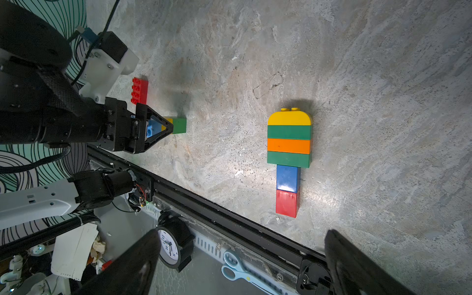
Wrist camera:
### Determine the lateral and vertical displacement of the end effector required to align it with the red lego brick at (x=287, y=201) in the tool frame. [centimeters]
right by 7.3; down by 10.1

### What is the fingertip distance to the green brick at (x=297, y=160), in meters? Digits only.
0.175

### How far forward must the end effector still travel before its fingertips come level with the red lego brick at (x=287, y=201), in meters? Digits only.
0.135

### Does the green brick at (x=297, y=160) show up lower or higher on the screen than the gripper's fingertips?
higher

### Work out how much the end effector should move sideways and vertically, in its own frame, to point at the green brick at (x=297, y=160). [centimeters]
right by 8.3; down by 4.0

